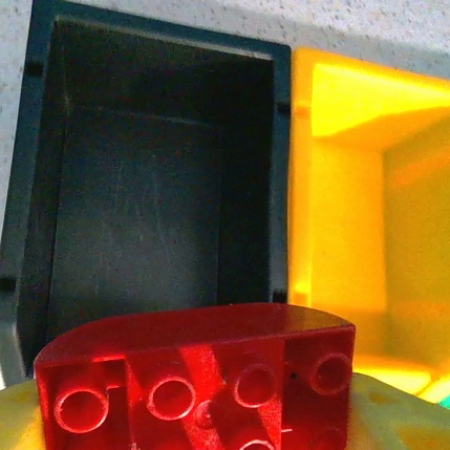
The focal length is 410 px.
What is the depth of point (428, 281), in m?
0.245
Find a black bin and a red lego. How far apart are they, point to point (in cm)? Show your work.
Black bin: at (147, 198), depth ~ 24.8 cm
Red lego: at (166, 401), depth ~ 7.6 cm
Difference in the image plane ~ 6.4 cm
Depth difference = 24.8 - 7.6 = 17.2 cm
Total distance = sqrt(difference in the image plane**2 + depth difference**2) = sqrt(6.4**2 + 17.2**2) = 18.4 cm
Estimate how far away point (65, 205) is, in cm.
23.6
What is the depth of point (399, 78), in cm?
21.0
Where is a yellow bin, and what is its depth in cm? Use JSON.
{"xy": [394, 249], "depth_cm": 27.4}
